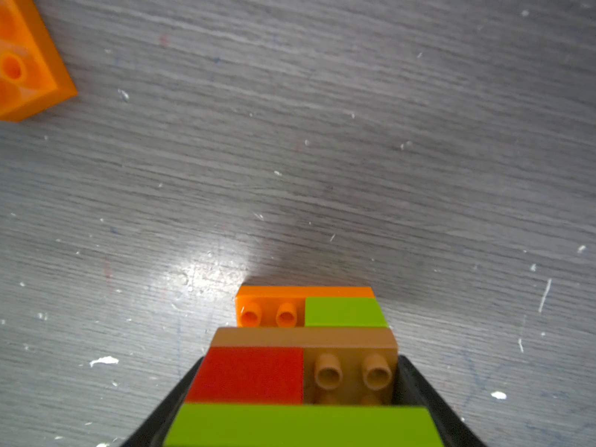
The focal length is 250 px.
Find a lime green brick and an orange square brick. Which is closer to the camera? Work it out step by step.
Lime green brick: at (207, 424), depth ≈ 5.6 cm
Orange square brick: at (16, 79), depth ≈ 8.9 cm
Comparison: 5.6 < 8.9
Answer: lime green brick
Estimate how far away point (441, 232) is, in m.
0.110
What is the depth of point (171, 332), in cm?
12.8
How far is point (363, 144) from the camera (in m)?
0.103
